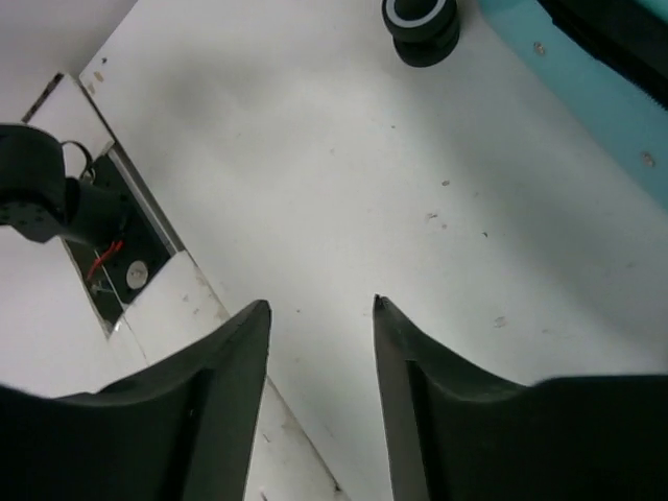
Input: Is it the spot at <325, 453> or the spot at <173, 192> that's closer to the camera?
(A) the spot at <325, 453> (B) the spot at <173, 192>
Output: A
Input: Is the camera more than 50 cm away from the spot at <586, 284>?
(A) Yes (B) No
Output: B
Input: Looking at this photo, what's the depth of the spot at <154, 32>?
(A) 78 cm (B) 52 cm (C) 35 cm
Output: B
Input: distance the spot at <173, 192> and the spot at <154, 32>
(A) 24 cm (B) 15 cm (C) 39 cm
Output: A
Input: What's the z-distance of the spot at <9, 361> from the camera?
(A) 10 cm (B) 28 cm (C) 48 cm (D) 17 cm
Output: C
